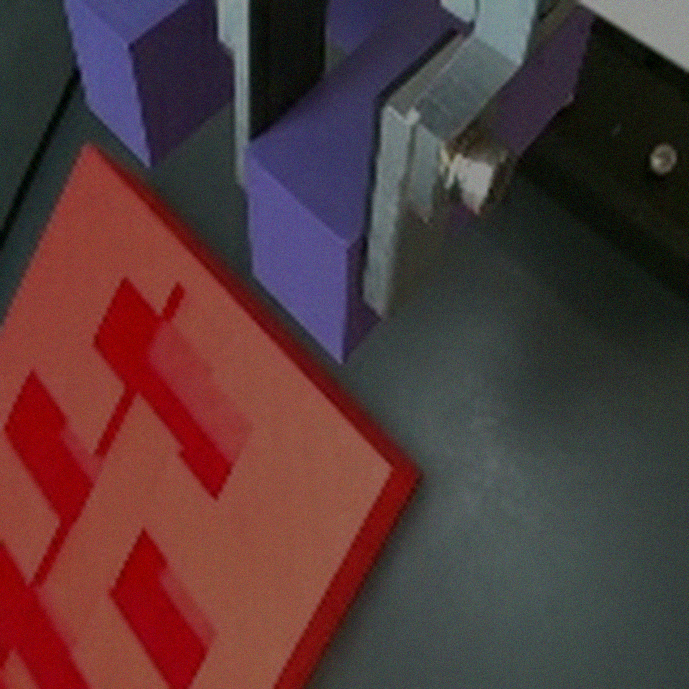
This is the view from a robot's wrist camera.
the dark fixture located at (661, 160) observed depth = 30.7 cm
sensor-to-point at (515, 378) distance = 32.9 cm
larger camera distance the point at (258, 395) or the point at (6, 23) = The point at (6, 23)
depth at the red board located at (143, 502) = 34.5 cm
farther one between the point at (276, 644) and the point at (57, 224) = The point at (57, 224)
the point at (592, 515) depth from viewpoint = 30.9 cm
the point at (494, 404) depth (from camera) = 33.1 cm
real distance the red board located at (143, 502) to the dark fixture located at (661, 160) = 27.8 cm
